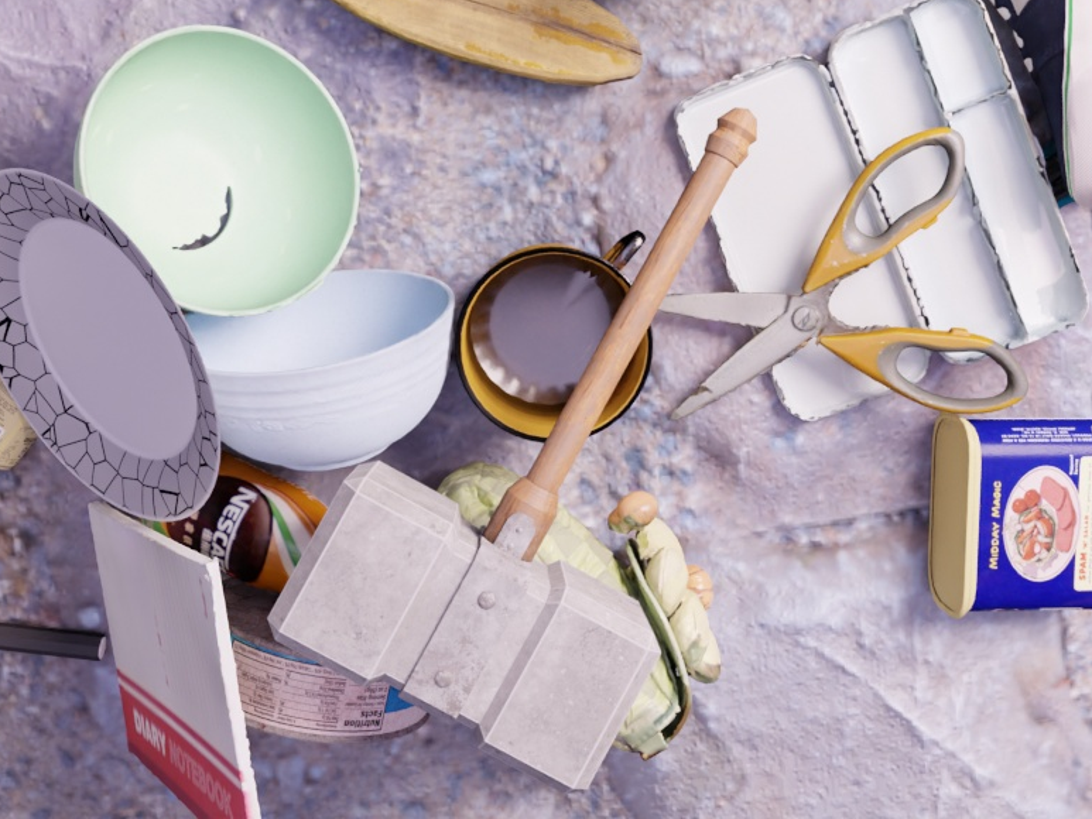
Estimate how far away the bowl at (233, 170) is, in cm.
68.4
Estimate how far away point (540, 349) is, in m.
0.658
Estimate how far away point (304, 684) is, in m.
0.673
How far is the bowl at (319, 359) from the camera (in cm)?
68.2
